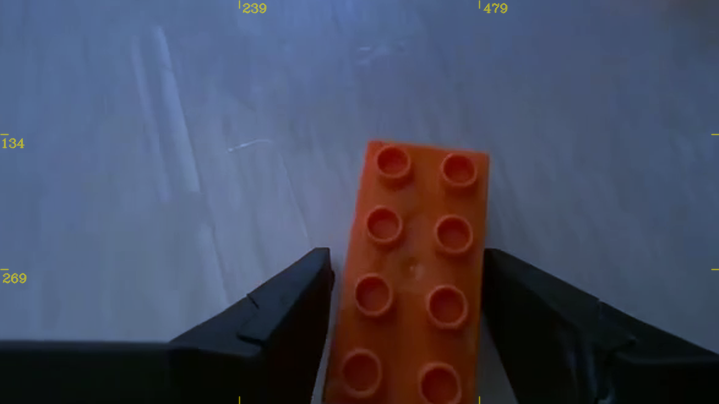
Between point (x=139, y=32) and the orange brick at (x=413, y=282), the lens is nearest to the orange brick at (x=413, y=282).
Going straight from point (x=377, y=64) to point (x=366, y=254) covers 0.057 m.
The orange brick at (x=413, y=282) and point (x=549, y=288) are 0.027 m apart.
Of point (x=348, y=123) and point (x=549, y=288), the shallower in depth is point (x=549, y=288).
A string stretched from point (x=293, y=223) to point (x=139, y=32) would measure 0.081 m.
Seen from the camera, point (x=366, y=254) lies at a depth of 0.086 m.
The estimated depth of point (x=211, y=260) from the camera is 0.097 m.
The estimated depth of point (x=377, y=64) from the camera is 0.112 m.
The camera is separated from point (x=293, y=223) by 0.099 m.
